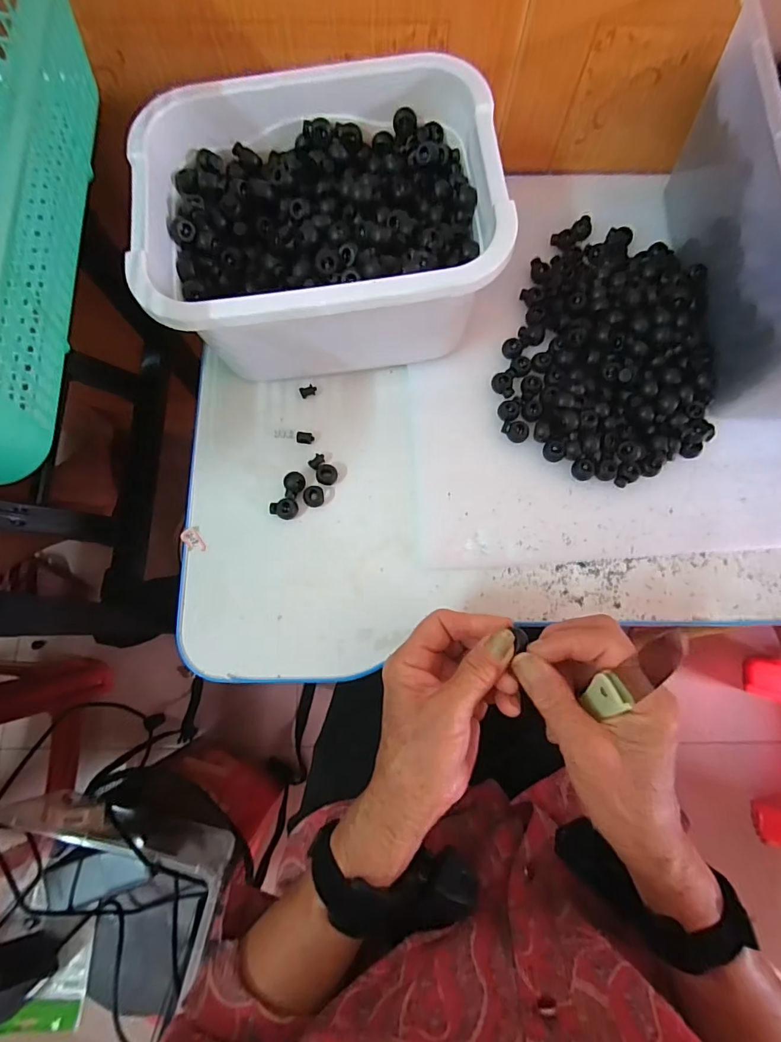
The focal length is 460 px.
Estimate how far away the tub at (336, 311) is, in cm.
36.2
